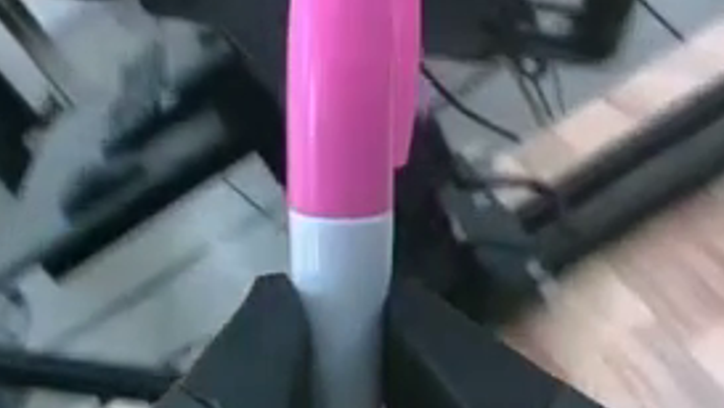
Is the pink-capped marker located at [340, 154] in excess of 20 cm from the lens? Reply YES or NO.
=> NO
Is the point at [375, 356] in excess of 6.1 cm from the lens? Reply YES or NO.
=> YES
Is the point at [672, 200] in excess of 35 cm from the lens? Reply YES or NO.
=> YES
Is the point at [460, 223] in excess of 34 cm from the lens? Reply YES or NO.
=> YES
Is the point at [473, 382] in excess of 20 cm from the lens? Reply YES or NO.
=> NO
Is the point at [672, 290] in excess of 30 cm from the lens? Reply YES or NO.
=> YES
